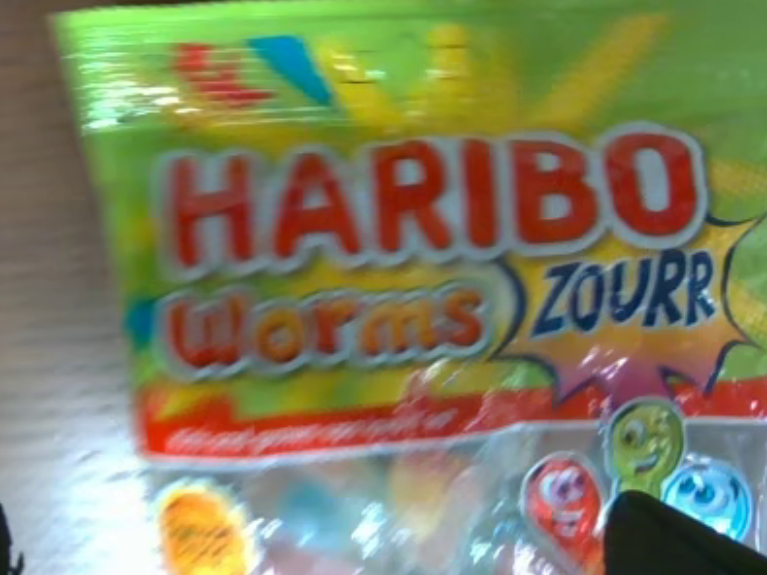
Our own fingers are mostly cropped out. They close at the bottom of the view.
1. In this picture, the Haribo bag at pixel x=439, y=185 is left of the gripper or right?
right
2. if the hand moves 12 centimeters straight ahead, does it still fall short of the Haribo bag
no
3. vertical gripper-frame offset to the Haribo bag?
4.2 centimeters up
